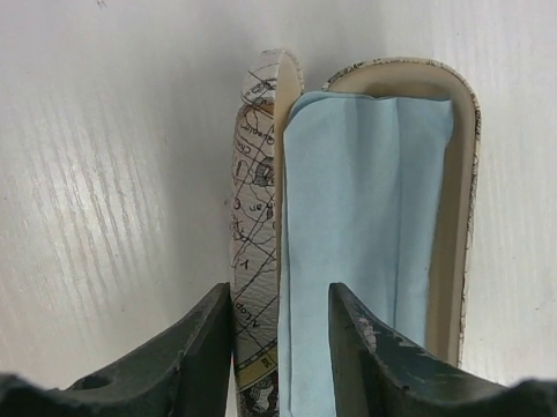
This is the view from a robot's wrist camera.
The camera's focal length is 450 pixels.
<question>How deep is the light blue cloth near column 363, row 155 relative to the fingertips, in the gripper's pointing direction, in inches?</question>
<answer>Approximately 1.8 inches.</answer>
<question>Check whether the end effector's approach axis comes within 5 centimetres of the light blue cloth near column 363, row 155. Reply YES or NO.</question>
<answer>YES.</answer>
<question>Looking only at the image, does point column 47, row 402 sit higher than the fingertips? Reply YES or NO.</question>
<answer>NO.</answer>
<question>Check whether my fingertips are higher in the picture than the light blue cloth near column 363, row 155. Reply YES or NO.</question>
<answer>NO.</answer>
